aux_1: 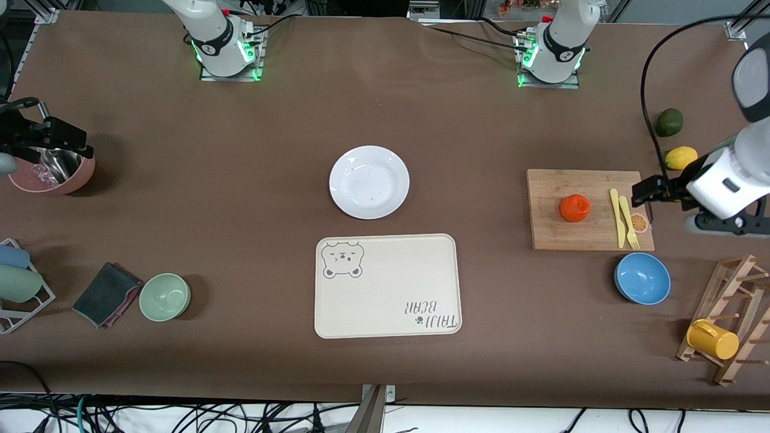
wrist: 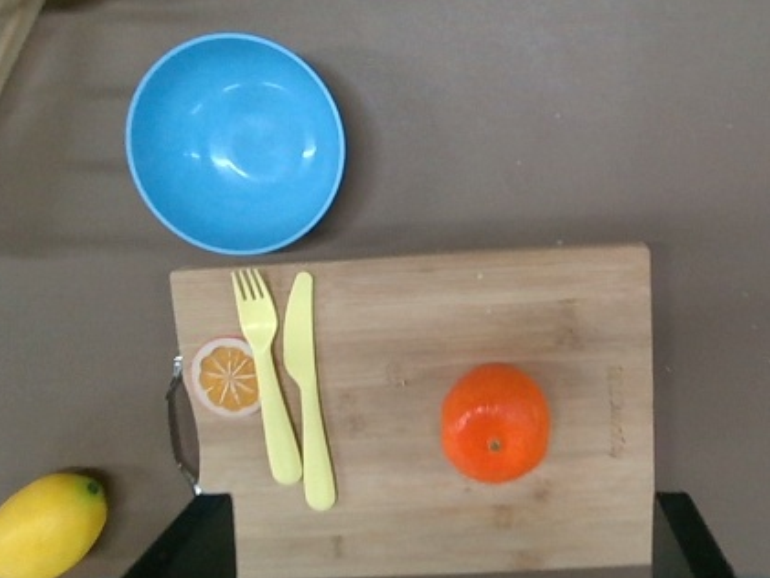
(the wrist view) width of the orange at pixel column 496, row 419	0.07 m
